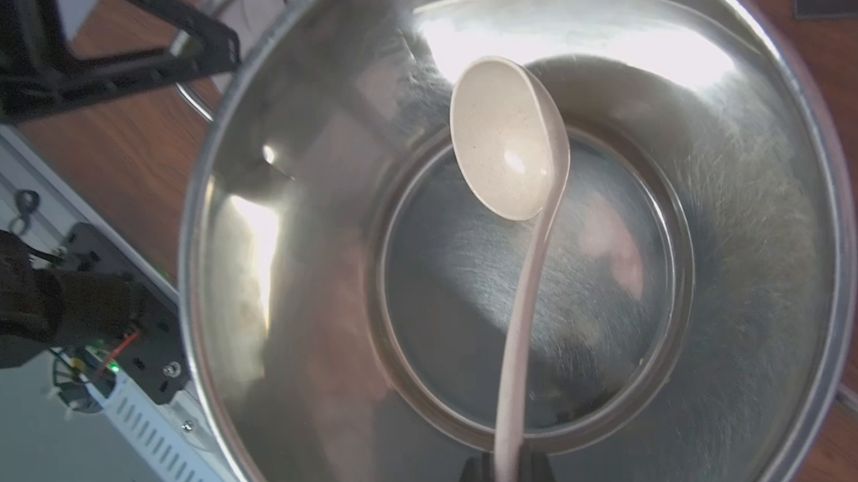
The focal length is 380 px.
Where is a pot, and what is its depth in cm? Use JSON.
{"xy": [348, 262], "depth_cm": 28.5}
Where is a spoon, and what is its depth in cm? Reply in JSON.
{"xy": [511, 146], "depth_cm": 19.5}
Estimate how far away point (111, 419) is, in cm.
38.2
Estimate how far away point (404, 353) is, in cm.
30.7
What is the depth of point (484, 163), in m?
0.203
